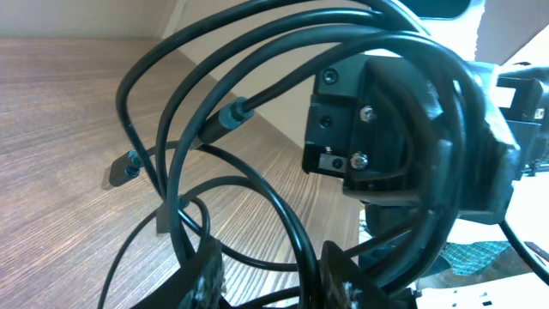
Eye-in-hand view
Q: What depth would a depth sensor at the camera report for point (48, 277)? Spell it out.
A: twenty-eight centimetres
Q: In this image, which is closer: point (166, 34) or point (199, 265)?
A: point (199, 265)
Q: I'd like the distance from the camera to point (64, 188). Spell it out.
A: thirty-six centimetres
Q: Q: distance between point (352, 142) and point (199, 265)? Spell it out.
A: nine centimetres
